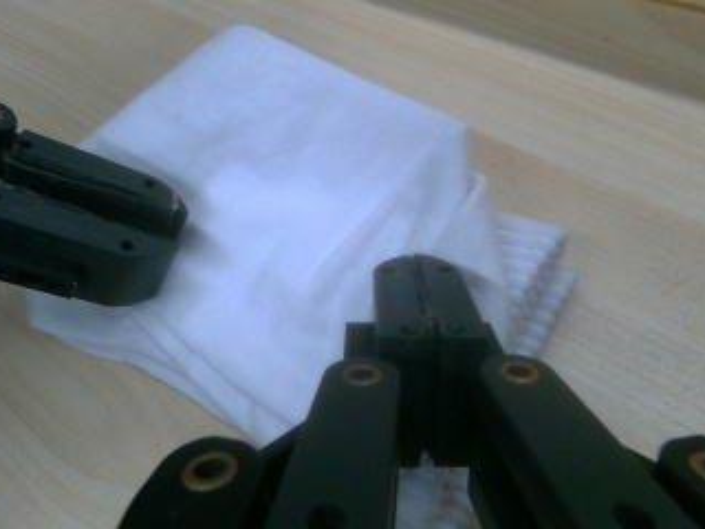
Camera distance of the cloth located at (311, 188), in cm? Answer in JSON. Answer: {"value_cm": 11.5}
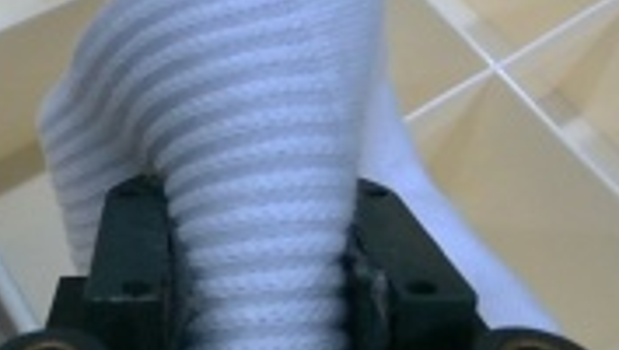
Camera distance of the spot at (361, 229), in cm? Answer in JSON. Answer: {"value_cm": 8.8}
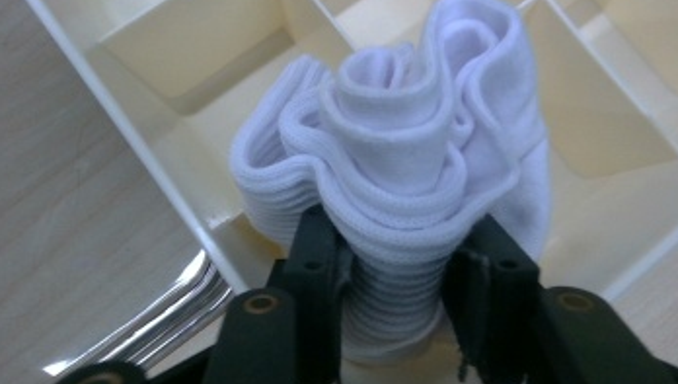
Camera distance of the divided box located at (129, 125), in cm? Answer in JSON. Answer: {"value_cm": 9.0}
